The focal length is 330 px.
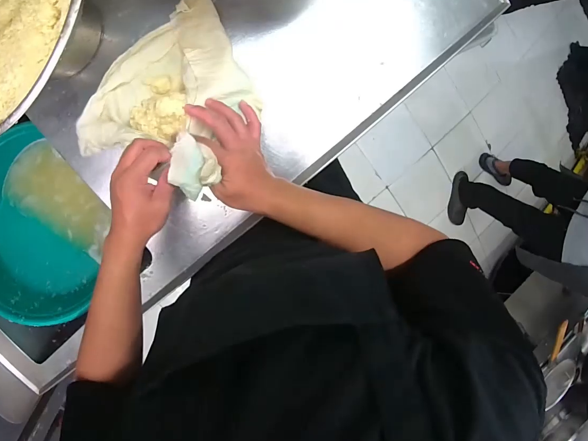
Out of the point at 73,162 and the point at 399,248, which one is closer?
the point at 399,248

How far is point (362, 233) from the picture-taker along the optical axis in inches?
14.73

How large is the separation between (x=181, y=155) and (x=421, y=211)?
1397mm

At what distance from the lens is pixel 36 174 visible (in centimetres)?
66.0

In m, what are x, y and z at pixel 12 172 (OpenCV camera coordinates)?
(-0.754, -0.136, 0.636)

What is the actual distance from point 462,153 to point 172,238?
4.841ft

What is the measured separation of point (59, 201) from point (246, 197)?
61.0 cm

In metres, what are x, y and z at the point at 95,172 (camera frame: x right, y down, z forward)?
(-0.328, -0.082, 0.469)

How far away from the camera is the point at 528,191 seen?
1521 millimetres

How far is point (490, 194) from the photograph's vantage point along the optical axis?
1.516 metres

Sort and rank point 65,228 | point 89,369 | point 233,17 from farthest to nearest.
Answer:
point 65,228 → point 233,17 → point 89,369

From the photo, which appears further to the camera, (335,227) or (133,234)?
(335,227)

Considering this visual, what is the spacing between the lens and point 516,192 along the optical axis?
59.21 inches

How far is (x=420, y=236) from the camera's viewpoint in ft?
1.202

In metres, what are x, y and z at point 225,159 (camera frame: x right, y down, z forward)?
(-0.082, -0.074, 0.382)

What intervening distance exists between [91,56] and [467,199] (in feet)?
5.379

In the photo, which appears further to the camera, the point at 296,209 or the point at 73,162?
the point at 73,162

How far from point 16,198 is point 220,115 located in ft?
2.351

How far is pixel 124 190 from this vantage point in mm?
326

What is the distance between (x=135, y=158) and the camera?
0.326m

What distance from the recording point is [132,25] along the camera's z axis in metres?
0.403

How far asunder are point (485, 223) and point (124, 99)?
1708mm

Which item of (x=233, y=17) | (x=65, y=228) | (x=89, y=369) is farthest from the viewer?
(x=65, y=228)
